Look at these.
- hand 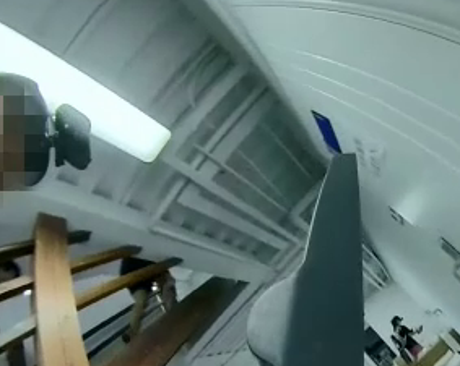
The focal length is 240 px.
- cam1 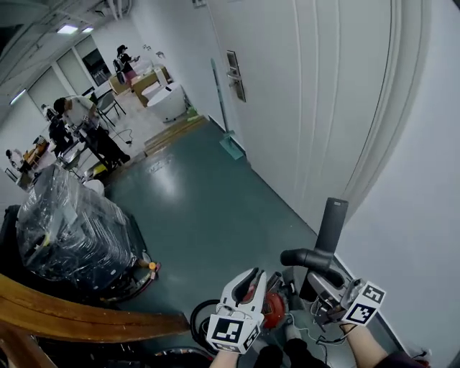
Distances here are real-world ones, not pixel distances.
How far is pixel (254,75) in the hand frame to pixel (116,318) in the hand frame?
2.79m
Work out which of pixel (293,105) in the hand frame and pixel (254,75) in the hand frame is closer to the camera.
pixel (293,105) in the hand frame
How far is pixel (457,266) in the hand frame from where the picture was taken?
0.65m
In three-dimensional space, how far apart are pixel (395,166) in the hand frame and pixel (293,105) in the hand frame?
0.65m
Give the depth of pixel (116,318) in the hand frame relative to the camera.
2.60m
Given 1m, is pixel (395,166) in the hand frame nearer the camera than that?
yes
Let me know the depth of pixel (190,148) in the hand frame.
1.60m
